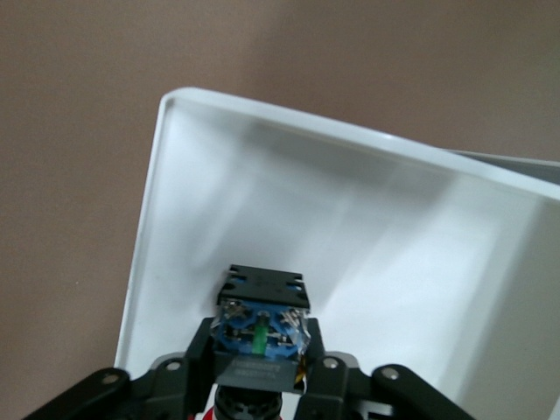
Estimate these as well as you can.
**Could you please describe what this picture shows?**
A black robotic gripper with a blue part in its middle reaches over an empty white tray or bin, which rests on a plain brown surface.

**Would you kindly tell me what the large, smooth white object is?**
It looks like an open plastic tray or bin.

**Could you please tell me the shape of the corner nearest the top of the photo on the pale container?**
Slightly rounded.

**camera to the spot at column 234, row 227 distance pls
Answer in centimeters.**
16.8

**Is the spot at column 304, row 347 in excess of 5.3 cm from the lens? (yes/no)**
Yes.

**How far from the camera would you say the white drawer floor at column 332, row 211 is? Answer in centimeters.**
16.9

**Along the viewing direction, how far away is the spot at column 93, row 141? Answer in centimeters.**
26.7

